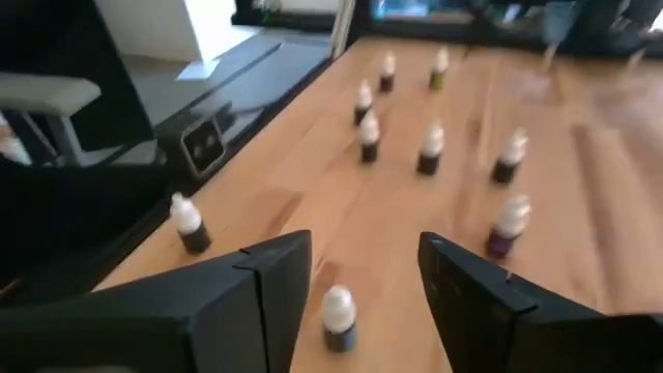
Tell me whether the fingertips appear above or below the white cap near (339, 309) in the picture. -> The fingertips appear above the white cap near (339, 309) in the picture.
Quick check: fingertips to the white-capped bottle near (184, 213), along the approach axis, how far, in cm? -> Along the gripper's pointing direction, the white-capped bottle near (184, 213) lies ahead of the fingertips by 10.9 centimetres.
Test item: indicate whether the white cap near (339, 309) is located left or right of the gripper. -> To line up with the white cap near (339, 309), the gripper must shift left.
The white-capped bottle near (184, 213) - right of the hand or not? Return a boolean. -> False
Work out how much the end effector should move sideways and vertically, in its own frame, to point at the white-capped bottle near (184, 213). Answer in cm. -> Aligning the claw with the white-capped bottle near (184, 213) in the tool frame takes 11.4 centimetres left and 3.9 centimetres down.
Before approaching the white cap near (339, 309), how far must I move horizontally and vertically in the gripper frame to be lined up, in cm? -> To line the gripper up with the white cap near (339, 309) in its own frame, it should move 1.0 centimetres left and 6.2 centimetres down.
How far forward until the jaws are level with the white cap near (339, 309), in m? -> Ignoring sideways offset, the white cap near (339, 309) is ahead of the fingertips along the gripper's pointing direction by 0.043 metres.
